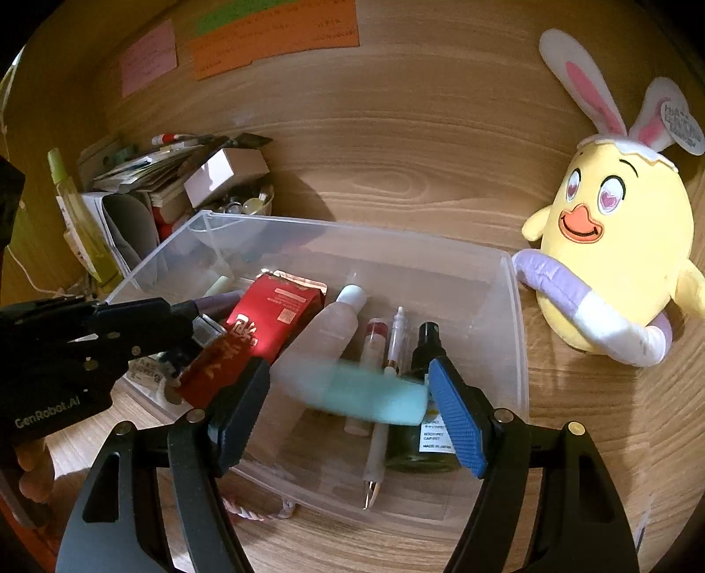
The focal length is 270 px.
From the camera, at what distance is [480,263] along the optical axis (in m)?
0.165

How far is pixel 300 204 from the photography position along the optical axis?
0.316m

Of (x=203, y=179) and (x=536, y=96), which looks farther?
(x=203, y=179)

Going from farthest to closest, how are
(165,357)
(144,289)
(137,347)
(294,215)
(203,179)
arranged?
(294,215)
(203,179)
(144,289)
(165,357)
(137,347)

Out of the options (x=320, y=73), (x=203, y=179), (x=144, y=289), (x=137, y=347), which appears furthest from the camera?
(x=203, y=179)

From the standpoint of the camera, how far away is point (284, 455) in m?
0.142

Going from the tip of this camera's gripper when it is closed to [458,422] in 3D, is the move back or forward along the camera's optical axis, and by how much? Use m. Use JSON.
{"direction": "back", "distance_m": 0.050}

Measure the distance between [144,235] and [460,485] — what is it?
370mm

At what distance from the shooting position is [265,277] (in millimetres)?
214

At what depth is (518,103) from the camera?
0.167 metres

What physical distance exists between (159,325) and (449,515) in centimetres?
18.9

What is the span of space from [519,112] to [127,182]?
1.250 feet

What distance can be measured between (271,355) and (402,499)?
12.1 centimetres

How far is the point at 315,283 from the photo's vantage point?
216mm

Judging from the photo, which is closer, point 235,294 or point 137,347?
point 137,347

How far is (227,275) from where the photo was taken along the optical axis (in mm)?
253

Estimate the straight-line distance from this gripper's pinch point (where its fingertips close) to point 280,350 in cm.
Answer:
6.3

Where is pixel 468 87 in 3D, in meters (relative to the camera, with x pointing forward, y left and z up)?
(0.175, -0.109, 0.185)

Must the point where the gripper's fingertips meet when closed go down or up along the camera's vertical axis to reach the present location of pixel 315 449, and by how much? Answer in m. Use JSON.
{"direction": "down", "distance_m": 0.058}

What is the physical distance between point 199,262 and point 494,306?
24.5 centimetres

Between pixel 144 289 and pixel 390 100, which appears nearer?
pixel 144 289

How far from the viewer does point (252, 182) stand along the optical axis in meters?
0.280

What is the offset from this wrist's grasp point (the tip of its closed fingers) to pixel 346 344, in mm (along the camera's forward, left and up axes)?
(45, 2, 3)

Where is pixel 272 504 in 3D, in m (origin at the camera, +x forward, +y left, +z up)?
(0.119, 0.044, -0.124)

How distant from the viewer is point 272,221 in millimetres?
197

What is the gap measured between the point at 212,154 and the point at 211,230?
8.6cm

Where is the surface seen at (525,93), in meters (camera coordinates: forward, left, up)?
(0.157, -0.161, 0.181)
